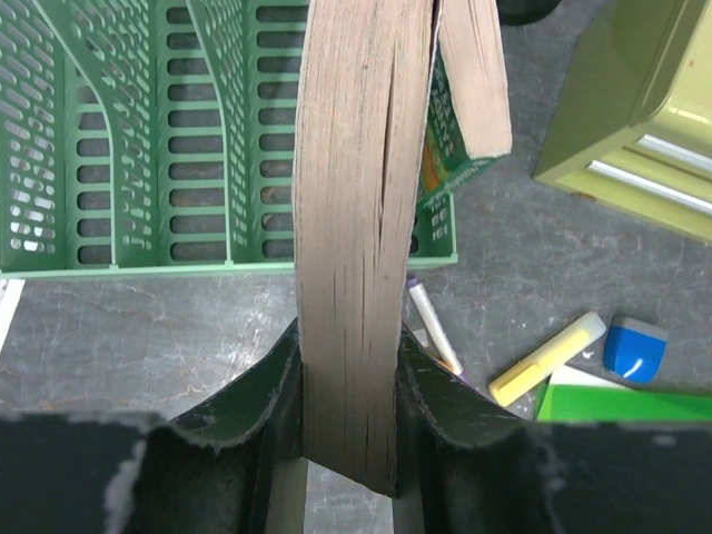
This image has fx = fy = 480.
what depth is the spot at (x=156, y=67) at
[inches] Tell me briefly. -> About 16.6 in from the camera.
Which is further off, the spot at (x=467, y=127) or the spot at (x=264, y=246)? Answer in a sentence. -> The spot at (x=264, y=246), it's more distant.
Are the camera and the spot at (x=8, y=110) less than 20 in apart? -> Yes.
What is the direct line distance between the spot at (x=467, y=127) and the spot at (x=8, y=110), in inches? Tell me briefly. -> 14.1 in
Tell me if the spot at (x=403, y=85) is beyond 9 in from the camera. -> No.
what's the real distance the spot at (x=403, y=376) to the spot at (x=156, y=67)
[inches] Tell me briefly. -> approx 16.6 in
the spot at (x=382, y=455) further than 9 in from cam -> No.
